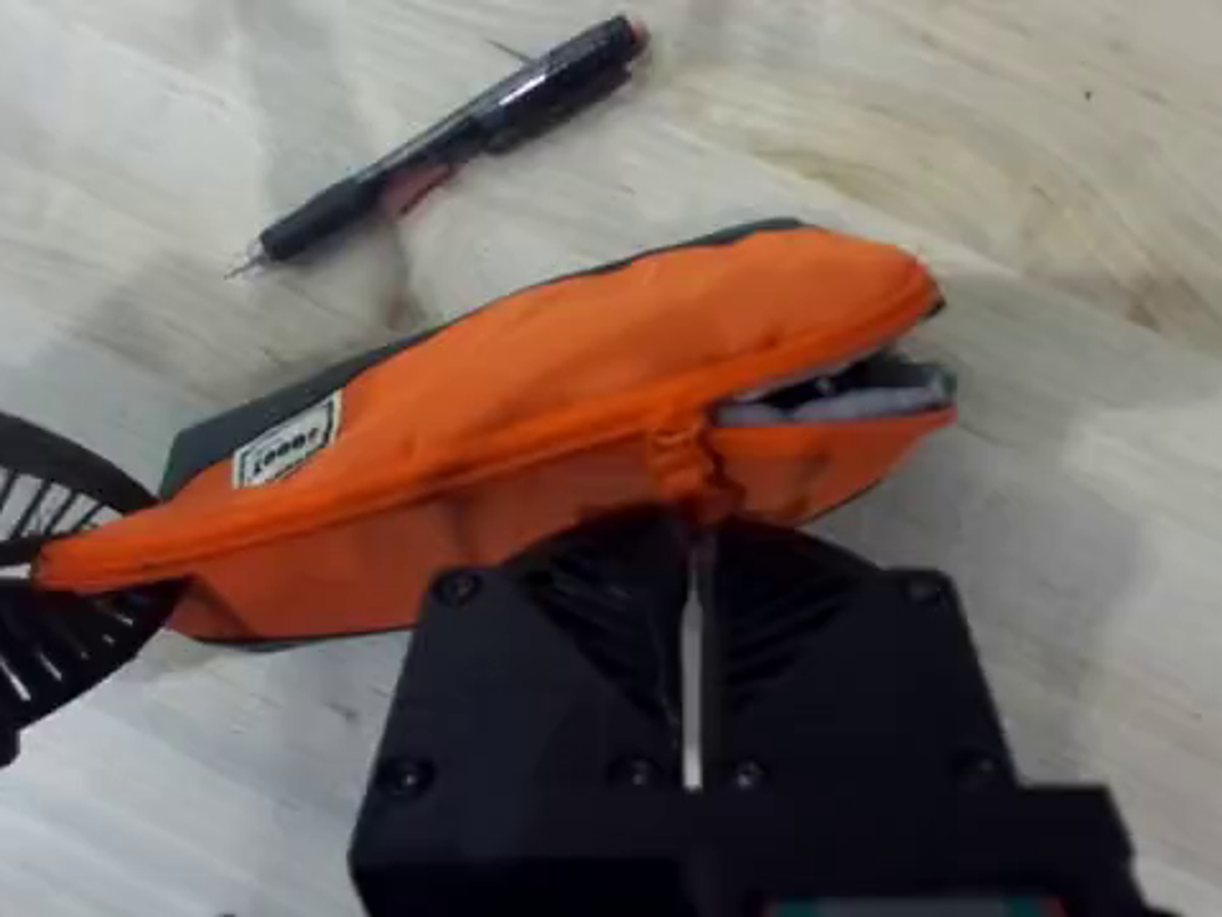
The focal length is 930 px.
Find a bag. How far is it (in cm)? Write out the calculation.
Location: (546, 419)
Opposite edges: (34, 570), (888, 344)
Size in pixels = sqrt((888 - 34)^2 + (570 - 344)^2) = 883 px
Actual size: about 19.4 cm
Depth = focal length * actual size / size in pixels = 930 * 19.4 / 883 = 20.4 cm
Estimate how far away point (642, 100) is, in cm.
27.1
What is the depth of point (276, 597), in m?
0.23
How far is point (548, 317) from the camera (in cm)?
21.5
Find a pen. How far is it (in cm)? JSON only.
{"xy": [444, 141], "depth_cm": 27.2}
